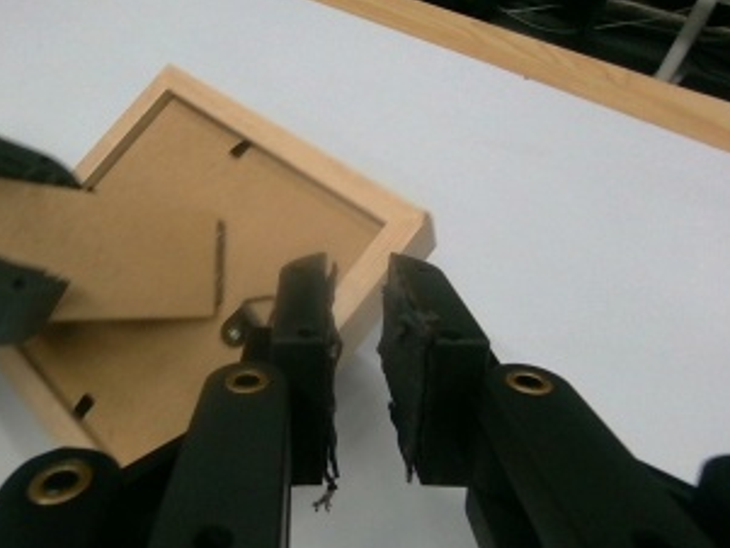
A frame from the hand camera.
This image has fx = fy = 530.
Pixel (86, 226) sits 14 centimetres from the camera.
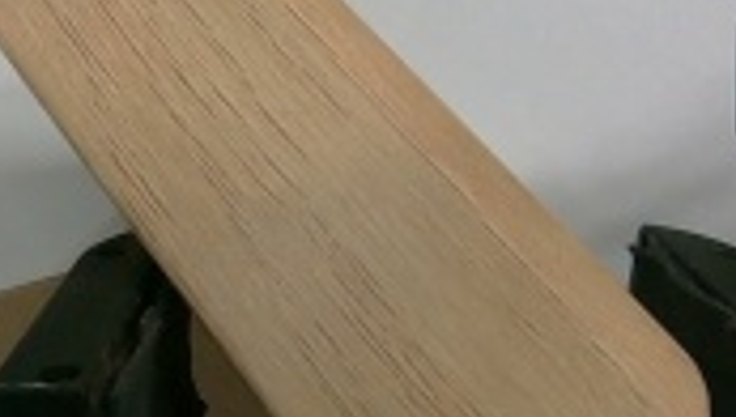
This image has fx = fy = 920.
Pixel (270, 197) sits 7 centimetres from the camera.
